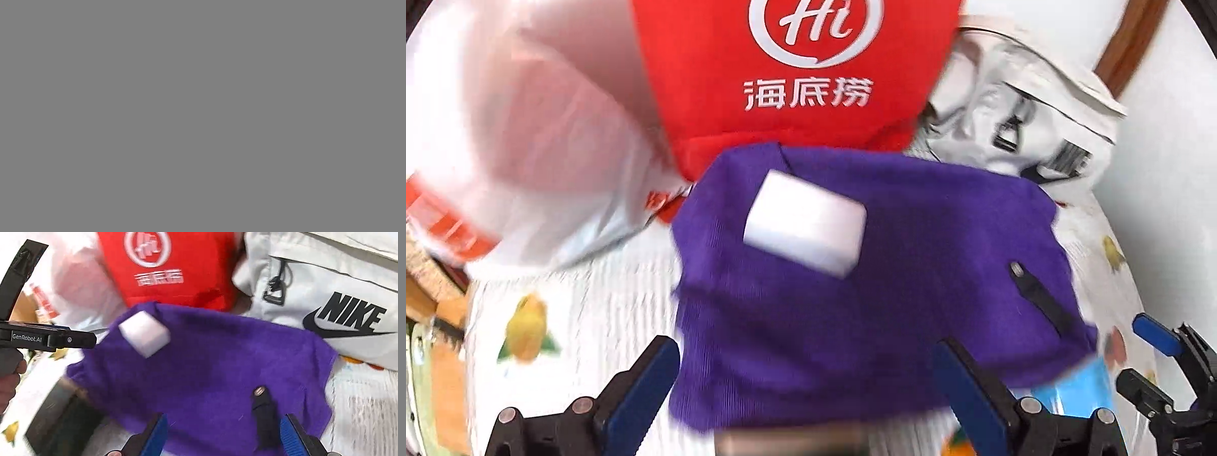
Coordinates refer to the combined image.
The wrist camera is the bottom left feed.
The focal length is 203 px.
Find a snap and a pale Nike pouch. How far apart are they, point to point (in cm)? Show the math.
Snap: pixel (265, 420), depth ≈ 21.0 cm
Pale Nike pouch: pixel (345, 295), depth ≈ 21.1 cm
Gap across the image ≈ 18.2 cm
Depth gap = 21.1 − 21.0 = 0.1 cm
Total distance = √(gap across the image² + depth gap²) = √(18.2² + 0.1²) = 18.2 cm
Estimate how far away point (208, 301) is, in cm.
33.4
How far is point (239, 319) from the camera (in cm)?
30.1
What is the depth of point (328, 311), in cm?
23.0
